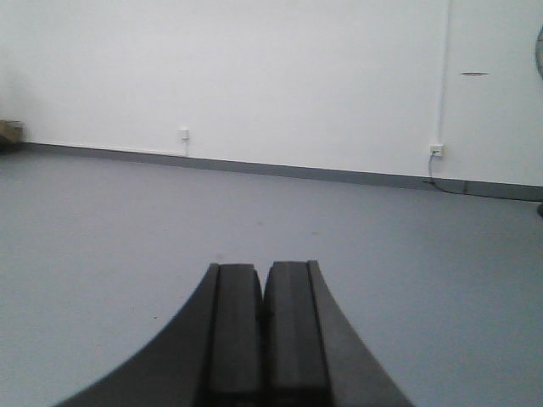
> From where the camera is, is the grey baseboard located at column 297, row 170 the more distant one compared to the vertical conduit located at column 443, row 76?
Yes
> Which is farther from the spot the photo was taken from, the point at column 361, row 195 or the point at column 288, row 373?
The point at column 361, row 195
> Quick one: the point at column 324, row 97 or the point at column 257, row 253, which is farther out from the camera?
The point at column 324, row 97
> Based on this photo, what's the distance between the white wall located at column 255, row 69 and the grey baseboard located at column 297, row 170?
0.88 m
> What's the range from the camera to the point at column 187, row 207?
2.93 m
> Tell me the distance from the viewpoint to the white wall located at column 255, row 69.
3.35 m
